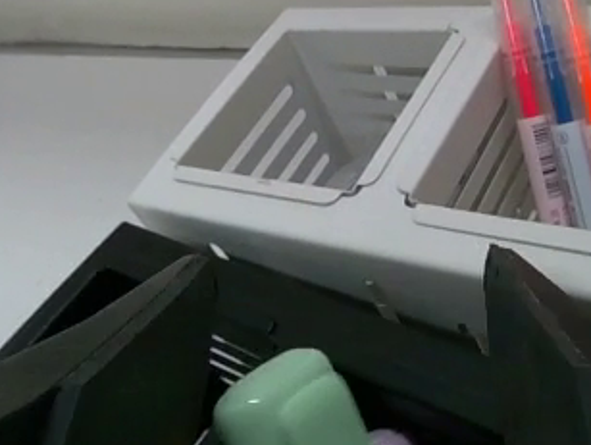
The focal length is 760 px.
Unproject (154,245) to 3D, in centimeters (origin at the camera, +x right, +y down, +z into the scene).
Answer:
(-4.3, 0.7, 24.0)

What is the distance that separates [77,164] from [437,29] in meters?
0.366

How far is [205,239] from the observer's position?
247 mm

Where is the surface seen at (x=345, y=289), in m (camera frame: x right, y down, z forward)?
(0.015, 0.019, 0.220)

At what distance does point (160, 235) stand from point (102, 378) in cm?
15.0

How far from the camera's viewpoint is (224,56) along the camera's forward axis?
1.929ft

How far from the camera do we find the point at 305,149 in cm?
31.1

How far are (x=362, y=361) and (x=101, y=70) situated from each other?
1.723 ft

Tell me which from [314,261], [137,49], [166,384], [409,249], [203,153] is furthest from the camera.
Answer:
[137,49]

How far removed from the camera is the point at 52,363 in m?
0.096

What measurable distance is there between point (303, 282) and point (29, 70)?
57.4 centimetres

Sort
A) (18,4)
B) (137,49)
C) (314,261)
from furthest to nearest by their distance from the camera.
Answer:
1. (18,4)
2. (137,49)
3. (314,261)

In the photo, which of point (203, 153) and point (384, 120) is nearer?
point (203, 153)

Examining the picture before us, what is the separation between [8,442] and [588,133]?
19.1 cm

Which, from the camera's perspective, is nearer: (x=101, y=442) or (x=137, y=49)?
(x=101, y=442)

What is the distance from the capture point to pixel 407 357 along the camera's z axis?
18.0 cm

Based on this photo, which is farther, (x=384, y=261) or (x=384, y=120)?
(x=384, y=120)

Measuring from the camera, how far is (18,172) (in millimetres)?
585

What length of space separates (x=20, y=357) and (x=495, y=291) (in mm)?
82

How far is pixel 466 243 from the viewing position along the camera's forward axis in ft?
0.611

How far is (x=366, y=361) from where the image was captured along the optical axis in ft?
0.595

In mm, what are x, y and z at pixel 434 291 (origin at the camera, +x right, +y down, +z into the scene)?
(35, 18, 193)

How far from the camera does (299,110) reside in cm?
30.5
